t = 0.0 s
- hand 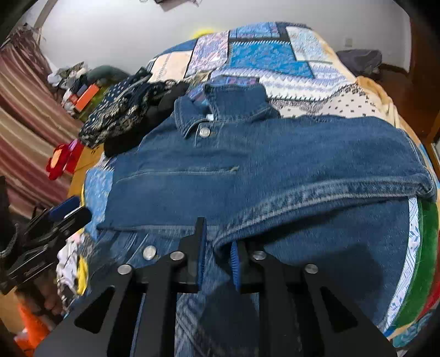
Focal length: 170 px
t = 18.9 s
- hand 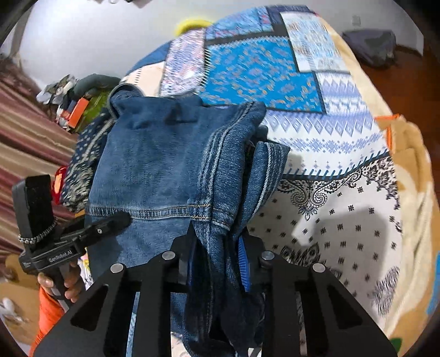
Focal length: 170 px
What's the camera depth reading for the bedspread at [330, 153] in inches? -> 7.3
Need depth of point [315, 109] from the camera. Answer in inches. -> 8.7
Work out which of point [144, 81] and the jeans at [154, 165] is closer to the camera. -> jeans at [154, 165]
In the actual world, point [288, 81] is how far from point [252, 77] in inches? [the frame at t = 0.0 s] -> 3.5
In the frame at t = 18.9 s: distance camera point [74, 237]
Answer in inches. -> 4.5
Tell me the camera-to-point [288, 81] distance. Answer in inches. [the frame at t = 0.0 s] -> 12.9
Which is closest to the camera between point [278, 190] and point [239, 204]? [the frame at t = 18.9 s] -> point [239, 204]
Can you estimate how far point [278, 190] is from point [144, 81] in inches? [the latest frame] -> 21.1
